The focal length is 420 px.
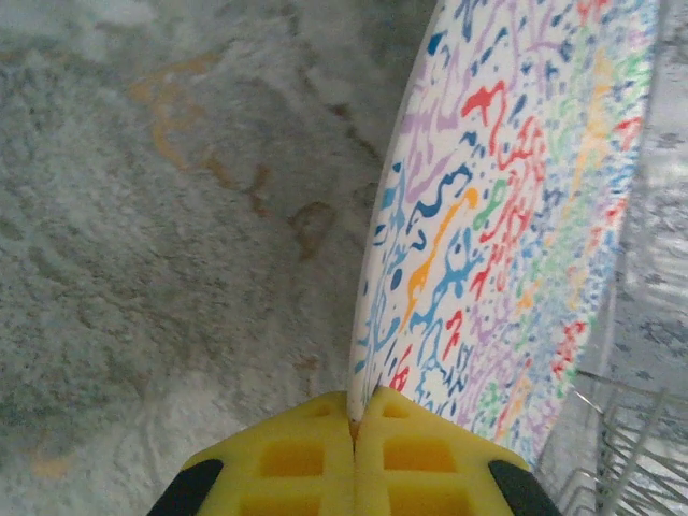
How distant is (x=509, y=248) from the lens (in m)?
0.158

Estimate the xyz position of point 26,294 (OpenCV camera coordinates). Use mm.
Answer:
(-56, 6, 73)

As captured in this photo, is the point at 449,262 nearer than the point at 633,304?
Yes

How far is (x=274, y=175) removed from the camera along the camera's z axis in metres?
0.101

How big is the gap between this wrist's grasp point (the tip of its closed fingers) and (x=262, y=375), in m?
0.031

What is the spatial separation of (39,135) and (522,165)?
138 millimetres

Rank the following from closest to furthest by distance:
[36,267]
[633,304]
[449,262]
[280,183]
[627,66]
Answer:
[36,267], [280,183], [449,262], [627,66], [633,304]

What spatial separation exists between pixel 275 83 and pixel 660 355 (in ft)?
1.366

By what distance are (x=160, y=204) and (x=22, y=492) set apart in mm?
61

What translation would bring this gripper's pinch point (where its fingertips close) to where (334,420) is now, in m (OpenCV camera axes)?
(-0.004, -0.006, -0.016)

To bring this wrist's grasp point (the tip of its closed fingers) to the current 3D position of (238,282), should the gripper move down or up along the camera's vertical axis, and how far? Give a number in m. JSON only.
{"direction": "up", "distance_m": 0.029}

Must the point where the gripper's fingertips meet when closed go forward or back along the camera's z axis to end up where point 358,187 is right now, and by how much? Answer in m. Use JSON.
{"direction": "forward", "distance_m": 0.026}

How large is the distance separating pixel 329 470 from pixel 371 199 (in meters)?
0.080

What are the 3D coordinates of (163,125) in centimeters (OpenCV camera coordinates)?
(-3.6, -2.6, 8.2)

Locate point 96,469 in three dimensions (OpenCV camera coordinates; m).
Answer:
(-0.053, 0.044, 0.088)

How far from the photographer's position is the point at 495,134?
128 millimetres

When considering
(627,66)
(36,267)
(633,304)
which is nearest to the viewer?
(36,267)

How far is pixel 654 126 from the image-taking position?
271mm

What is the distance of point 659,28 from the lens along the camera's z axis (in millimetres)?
242

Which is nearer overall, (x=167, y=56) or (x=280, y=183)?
(x=167, y=56)

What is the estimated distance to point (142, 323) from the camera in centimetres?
8.8

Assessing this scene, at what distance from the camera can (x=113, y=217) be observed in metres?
0.080

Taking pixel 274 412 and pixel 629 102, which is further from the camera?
pixel 629 102

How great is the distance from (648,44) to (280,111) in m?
0.206

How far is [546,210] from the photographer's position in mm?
178

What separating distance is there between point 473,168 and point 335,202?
43mm

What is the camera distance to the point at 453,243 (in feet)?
0.415
